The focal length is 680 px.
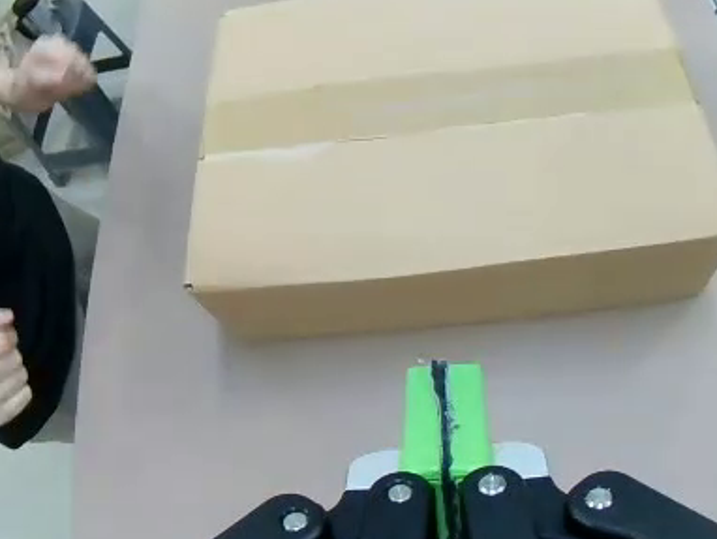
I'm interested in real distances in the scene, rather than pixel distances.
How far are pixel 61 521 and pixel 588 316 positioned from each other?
4.514 ft

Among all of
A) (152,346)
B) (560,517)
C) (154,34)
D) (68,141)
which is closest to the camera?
(560,517)

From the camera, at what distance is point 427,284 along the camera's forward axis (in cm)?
41.6

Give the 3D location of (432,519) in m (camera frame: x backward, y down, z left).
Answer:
(-0.102, 0.039, -0.011)

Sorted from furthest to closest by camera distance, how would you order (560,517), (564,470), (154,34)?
(154,34) → (564,470) → (560,517)

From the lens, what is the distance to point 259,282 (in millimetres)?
419

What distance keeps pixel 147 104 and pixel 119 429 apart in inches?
12.66

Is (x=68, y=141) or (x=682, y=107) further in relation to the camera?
(x=68, y=141)

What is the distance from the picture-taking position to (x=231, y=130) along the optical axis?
1.546ft

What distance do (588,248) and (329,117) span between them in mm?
197

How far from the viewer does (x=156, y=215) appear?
1.924 ft

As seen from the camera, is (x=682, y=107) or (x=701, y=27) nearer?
(x=682, y=107)

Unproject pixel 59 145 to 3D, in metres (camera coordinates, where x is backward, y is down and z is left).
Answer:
(-1.771, -0.336, 0.848)

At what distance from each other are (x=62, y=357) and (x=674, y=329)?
0.608 metres

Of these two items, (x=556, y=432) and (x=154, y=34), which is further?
(x=154, y=34)

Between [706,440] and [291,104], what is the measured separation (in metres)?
0.380

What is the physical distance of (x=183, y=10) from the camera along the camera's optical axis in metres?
0.695

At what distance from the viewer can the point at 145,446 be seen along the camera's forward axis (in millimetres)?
500

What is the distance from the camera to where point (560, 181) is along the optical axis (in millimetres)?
412

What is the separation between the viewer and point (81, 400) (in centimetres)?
52.4

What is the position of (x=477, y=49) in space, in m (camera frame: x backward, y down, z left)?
(-0.464, -0.157, -0.085)

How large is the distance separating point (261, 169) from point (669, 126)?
276mm

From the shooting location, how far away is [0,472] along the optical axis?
4.865ft
